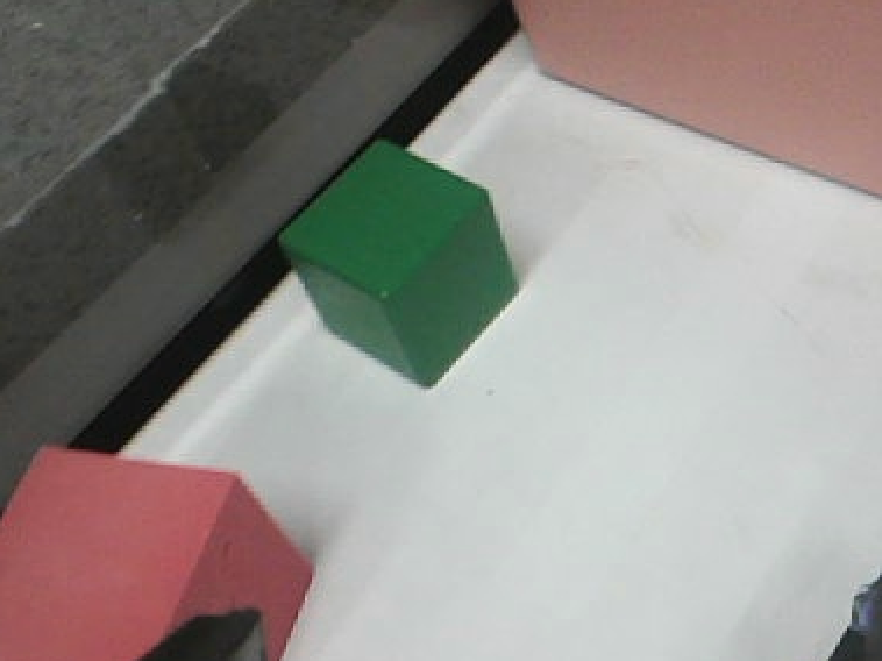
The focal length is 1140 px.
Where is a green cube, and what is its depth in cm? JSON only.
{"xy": [399, 259], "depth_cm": 32.3}
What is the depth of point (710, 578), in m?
0.311
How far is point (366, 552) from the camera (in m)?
0.329
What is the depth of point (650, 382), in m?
0.347
